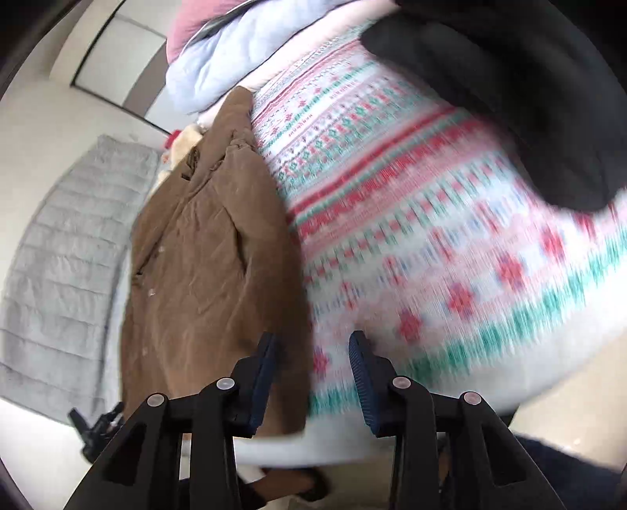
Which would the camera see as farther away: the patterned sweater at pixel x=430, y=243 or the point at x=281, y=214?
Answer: The point at x=281, y=214 is more distant.
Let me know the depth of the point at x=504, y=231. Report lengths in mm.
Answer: About 97 mm.
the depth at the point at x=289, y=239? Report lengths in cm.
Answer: 19.2 cm, roughly.
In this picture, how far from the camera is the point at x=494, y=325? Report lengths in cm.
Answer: Roughly 9.1 cm from the viewpoint.
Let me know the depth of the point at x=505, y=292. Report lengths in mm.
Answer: Around 91 mm.
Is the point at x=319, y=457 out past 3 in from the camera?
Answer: yes
